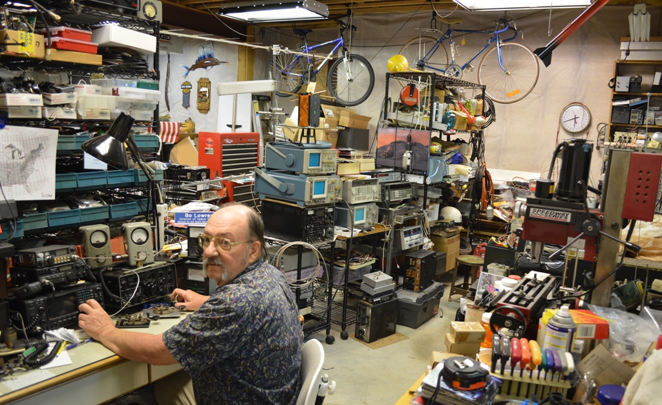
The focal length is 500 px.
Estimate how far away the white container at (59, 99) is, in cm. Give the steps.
Opposite edges: (42, 98), (76, 98)
True size ~ 16.3 cm
Size in the image = 76 - 42 = 34 px
Distance from the camera = focal length * true size / size in the image = 500 * 16.3 / 34 = 239.7 cm
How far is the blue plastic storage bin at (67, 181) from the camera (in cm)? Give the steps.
Opposite edges: (55, 182), (77, 182)
True size ~ 10.8 cm
Size in the image = 77 - 55 = 22 px
Distance from the camera = focal length * true size / size in the image = 500 * 10.8 / 22 = 245.5 cm
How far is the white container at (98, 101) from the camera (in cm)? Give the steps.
Opposite edges: (77, 101), (115, 102)
True size ~ 19.2 cm
Size in the image = sqrt((115 - 77)**2 + (102 - 101)**2) = 38 px
Distance from the camera = focal length * true size / size in the image = 500 * 19.2 / 38 = 252.6 cm
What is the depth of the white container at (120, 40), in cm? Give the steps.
Opposite edges: (92, 32), (156, 44)
True size ~ 34.3 cm
Size in the image = sqrt((156 - 92)**2 + (44 - 32)**2) = 65 px
Distance from the camera = focal length * true size / size in the image = 500 * 34.3 / 65 = 263.8 cm
